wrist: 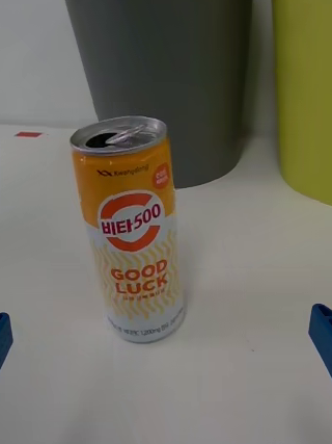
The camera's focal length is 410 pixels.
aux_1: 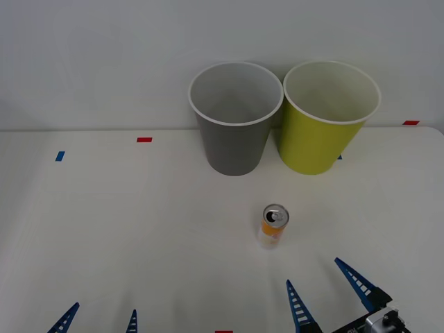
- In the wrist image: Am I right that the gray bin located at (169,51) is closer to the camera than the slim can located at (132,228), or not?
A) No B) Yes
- A)
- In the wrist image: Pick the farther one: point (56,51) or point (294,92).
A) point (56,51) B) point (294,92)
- A)
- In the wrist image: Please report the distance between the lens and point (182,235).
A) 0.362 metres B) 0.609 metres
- A)
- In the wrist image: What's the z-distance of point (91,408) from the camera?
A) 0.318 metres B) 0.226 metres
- B)
